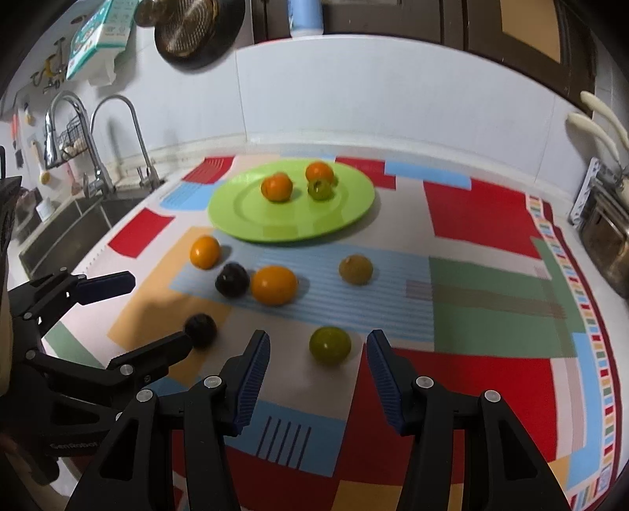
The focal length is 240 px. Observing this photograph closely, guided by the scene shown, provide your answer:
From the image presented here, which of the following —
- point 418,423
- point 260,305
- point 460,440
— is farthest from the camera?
point 260,305

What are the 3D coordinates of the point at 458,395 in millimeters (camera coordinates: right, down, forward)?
(51, 46, 69)

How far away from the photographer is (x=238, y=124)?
1.319 ft

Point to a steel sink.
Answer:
(79,220)

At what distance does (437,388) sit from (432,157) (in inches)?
15.52

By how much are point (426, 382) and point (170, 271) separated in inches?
10.14

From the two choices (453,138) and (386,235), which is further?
(453,138)

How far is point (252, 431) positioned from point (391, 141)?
0.436 meters

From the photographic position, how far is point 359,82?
11.91 inches

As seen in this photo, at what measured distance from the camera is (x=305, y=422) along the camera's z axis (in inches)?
5.17

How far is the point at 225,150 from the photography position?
0.435 m

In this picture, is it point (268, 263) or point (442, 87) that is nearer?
point (268, 263)

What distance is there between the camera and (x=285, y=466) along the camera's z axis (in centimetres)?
11.0

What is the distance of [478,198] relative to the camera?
31.5 centimetres

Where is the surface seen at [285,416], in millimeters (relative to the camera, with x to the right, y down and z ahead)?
(-21, 93, 134)

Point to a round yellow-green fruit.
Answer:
(329,345)

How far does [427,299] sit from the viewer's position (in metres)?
0.195

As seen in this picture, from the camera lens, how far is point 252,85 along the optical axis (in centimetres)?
33.7

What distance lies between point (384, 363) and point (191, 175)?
476 mm
